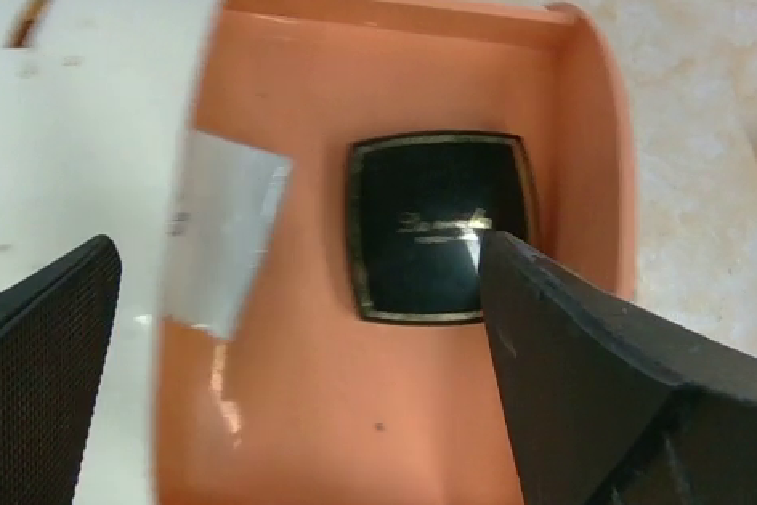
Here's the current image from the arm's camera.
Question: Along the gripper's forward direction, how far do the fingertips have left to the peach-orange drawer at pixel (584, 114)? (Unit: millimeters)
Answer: Approx. 70 millimeters.

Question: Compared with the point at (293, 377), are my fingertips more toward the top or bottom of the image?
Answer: Top.

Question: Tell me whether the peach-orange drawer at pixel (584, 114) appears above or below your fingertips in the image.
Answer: Above.

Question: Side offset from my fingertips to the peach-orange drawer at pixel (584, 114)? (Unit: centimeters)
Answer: Right: 9.0 centimeters.

